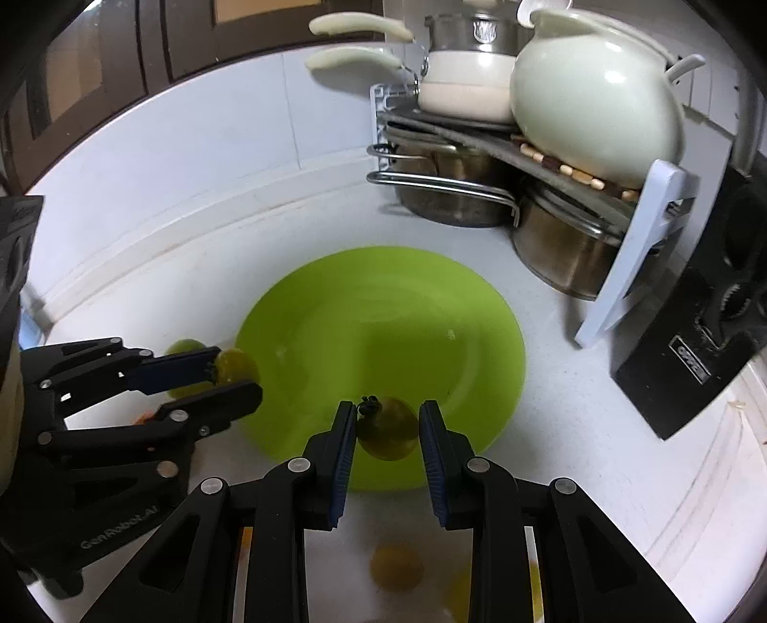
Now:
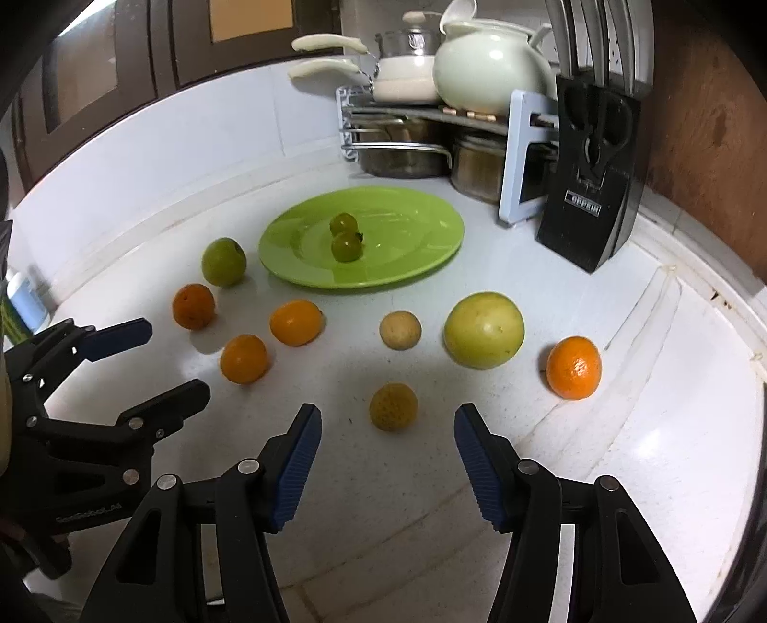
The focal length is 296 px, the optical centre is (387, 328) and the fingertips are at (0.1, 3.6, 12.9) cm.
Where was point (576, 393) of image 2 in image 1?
out of view
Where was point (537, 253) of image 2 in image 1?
[609, 403]
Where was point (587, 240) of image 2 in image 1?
[675, 405]
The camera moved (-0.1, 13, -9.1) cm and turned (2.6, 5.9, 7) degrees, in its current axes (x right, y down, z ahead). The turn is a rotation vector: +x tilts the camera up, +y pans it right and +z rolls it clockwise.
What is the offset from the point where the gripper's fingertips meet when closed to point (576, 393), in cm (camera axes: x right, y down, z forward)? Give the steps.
In image 1: out of view, so can't triangulate
Depth by eye: about 15.1 cm
Right of the camera: about 11.6 cm
Down from the camera: about 4.0 cm
From the fingertips = (right, down, depth) - fingertips = (11.6, 4.0, 15.1) - (0.1, 3.6, 12.9) = (11.5, 0.4, 2.2) cm
Between the fingers? no
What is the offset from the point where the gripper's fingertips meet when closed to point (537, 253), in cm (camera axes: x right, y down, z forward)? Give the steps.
In image 1: (609, 403)
Lens distortion: too large to triangulate
Depth by eye: about 28.6 cm
Right of the camera: about 16.4 cm
Down from the camera: about -8.2 cm
From the fingertips = (right, down, depth) - fingertips = (16.4, -8.2, 28.6) - (0.1, 3.6, 12.9) = (16.3, -11.8, 15.7) cm
Between the fingers? no
